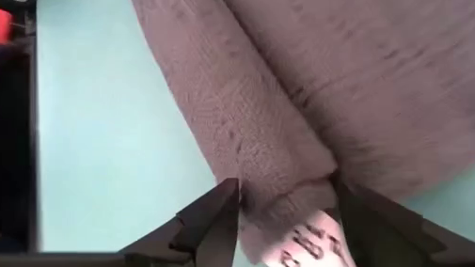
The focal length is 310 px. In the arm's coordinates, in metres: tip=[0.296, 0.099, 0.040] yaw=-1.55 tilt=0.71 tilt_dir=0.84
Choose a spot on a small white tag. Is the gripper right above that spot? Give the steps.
Small white tag: at (310, 261)
Going straight down, the gripper lands at: (290, 191)
Gap right in the image ≈ 0.004 m
Gap up in the image ≈ -0.025 m
Image right, in the arm's axes = (cos(yaw), sin(yaw)) = (cos(-1.55), sin(-1.55)) = (0.021, -1.000)
Image up, in the arm's axes = (-sin(yaw), cos(yaw)) = (1.000, 0.021)
Move = gap right × image right + gap up × image up = 0.004 × (0.021, -1.000) + (-0.025) × (1.000, 0.021) = (-0.025, -0.005) m
Goal = tip + move = (0.296, 0.099) + (-0.025, -0.005) = (0.271, 0.094) m
Distance to move = √((-0.025)² + (-0.005)²) = 0.025 m
Lined up (within 0.02 m)? 0.025 ≥ 0.02, so no
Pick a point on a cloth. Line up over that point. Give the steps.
Cloth: at (409, 58)
Going straight down, the gripper lands at: (290, 191)
Gap right in the image ≈ 0.038 m
Gap up in the image ≈ 0.052 m
Image right, in the arm's axes = (cos(yaw), sin(yaw)) = (cos(-1.55), sin(-1.55)) = (0.021, -1.000)
Image up, in the arm's axes = (-sin(yaw), cos(yaw)) = (1.000, 0.021)
Move = gap right × image right + gap up × image up = 0.038 × (0.021, -1.000) + 0.052 × (1.000, 0.021) = (0.053, -0.037) m
Goal = tip + move = (0.296, 0.099) + (0.053, -0.037) = (0.349, 0.062) m
Distance to move = √(0.053² + (-0.037)²) = 0.065 m
Already lined up (within 0.02 m)? 0.065 ≥ 0.02, so no
